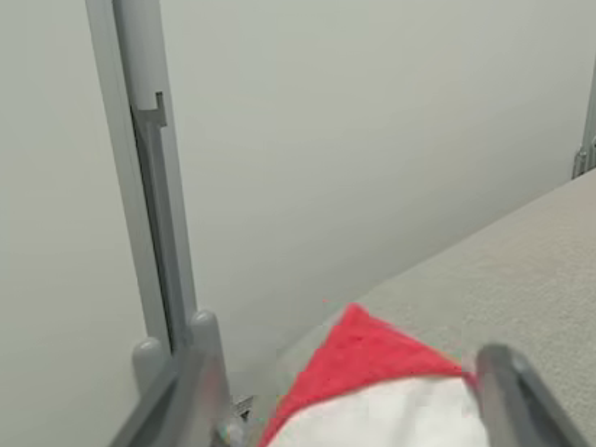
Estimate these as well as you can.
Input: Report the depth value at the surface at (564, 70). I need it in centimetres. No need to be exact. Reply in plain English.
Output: The surface at (564, 70) sits about 136 cm away.
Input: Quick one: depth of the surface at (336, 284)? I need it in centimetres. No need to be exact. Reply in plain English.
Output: Looks like 102 cm.
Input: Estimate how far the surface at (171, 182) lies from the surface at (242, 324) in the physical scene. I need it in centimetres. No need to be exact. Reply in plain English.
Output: It's about 23 cm.
